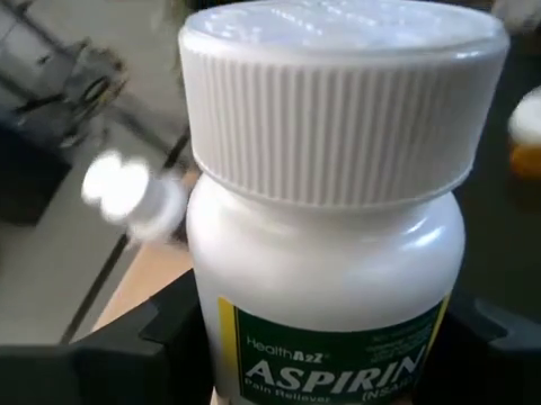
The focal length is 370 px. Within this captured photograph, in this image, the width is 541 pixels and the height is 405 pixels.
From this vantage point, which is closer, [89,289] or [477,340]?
[477,340]

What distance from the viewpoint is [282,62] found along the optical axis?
0.040 meters

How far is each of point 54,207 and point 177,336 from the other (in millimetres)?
2556

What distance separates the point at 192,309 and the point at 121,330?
1.3 centimetres

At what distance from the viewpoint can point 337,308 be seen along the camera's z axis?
50 mm

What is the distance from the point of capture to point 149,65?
2.456 meters

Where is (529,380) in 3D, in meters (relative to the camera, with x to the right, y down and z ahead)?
(0.036, 0.025, 0.050)

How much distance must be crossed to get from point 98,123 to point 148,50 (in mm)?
625

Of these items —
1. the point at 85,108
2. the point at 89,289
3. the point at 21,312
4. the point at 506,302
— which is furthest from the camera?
the point at 85,108

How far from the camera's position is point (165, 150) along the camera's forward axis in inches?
77.81

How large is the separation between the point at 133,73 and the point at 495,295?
265.6 centimetres

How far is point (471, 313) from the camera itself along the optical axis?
0.216ft

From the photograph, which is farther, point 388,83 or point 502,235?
point 502,235

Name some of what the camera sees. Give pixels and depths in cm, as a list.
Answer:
- white aspirin bottle [327, 259]: 4.9 cm

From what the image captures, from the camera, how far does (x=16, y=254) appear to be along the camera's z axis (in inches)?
87.40

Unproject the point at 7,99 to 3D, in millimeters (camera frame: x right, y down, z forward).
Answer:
(-1876, -736, 2593)

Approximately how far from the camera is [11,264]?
2197mm

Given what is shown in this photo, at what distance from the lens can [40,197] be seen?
87.21 inches
